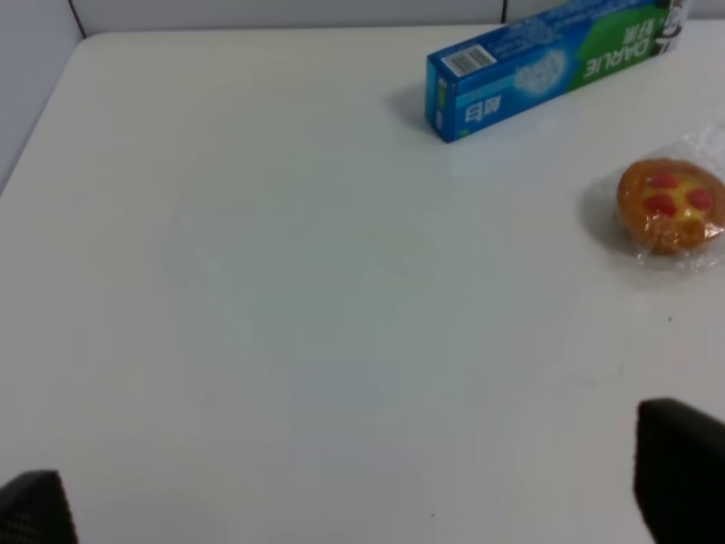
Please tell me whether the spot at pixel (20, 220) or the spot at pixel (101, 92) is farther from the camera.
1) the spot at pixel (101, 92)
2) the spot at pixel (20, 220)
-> 1) the spot at pixel (101, 92)
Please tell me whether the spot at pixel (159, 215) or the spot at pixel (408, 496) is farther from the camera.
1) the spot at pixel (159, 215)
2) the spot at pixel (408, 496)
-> 1) the spot at pixel (159, 215)
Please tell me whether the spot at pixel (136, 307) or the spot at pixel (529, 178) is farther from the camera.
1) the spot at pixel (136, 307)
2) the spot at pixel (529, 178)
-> 2) the spot at pixel (529, 178)
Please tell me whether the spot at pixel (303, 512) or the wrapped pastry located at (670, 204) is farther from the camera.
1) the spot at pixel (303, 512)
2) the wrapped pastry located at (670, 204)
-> 2) the wrapped pastry located at (670, 204)
